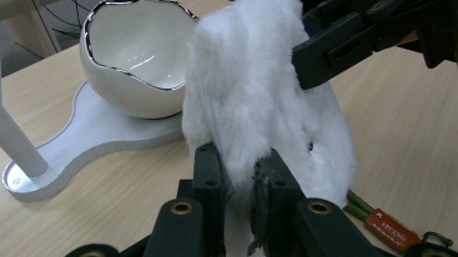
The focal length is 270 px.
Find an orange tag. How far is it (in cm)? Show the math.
Location: (392, 228)
Edge pixels: (385, 242), (399, 222)
Apparent size = √((399 − 385)² + (242 − 222)²) = 24 px
Physical size ≈ 2.0 cm
Distance from the camera = focal length × physical size / apparent size = 270 × 2.0 / 24 = 22.5 cm
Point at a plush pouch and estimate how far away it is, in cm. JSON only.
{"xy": [260, 90], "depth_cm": 9.8}
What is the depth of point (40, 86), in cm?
36.8
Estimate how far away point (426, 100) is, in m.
0.333
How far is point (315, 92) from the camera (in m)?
0.144
